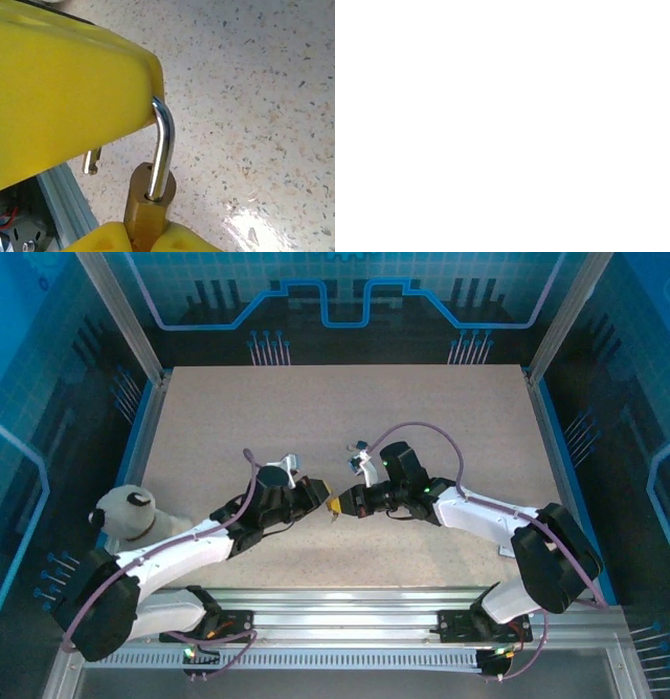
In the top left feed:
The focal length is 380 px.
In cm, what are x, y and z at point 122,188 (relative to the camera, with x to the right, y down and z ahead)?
(-3.7, 5.0, 30.5)

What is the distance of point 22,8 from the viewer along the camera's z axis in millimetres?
90

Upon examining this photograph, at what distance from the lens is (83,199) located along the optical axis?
1.117 feet

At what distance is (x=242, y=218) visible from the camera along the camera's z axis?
0.737ft

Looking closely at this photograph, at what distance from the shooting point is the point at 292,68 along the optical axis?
0.217m

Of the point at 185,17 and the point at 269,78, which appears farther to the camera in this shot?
the point at 185,17

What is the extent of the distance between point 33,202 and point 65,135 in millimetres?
347

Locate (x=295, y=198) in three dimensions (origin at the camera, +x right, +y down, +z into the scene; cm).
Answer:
(6.7, 3.8, 20.5)

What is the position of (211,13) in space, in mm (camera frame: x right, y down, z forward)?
(31, -80, 267)

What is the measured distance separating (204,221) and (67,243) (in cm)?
16.5

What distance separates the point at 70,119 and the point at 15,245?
384 millimetres

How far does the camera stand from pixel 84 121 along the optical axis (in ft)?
0.237

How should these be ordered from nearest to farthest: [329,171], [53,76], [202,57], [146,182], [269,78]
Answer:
[53,76] → [146,182] → [329,171] → [269,78] → [202,57]

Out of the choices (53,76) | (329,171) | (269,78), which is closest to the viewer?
(53,76)

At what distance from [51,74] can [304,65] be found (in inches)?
6.92

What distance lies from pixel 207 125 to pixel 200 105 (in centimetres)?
1.6

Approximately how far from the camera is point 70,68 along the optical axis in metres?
0.069

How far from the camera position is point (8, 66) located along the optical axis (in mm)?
65

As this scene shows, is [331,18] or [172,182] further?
[331,18]

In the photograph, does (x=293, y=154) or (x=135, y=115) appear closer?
(x=135, y=115)

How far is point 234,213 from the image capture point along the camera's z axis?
0.229 metres

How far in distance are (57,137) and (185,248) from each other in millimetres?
35

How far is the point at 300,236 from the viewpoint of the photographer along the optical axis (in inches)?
7.89
